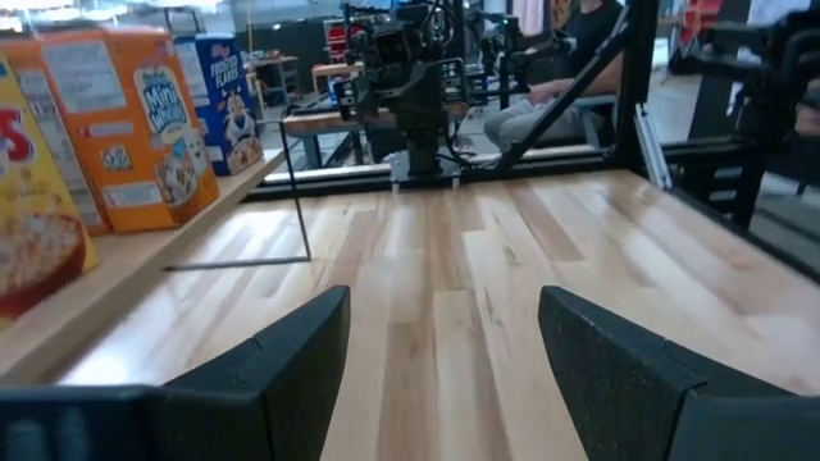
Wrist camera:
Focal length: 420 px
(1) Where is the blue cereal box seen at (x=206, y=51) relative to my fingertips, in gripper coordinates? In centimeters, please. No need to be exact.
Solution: 19 centimeters to the left; 8 centimeters up; 29 centimeters forward
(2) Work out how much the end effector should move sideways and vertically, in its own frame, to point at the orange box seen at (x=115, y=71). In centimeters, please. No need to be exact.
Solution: 18 centimeters to the left; 6 centimeters up
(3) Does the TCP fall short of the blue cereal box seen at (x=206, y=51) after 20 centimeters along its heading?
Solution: Yes
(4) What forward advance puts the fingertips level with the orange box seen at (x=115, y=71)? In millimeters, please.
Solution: 154 millimeters
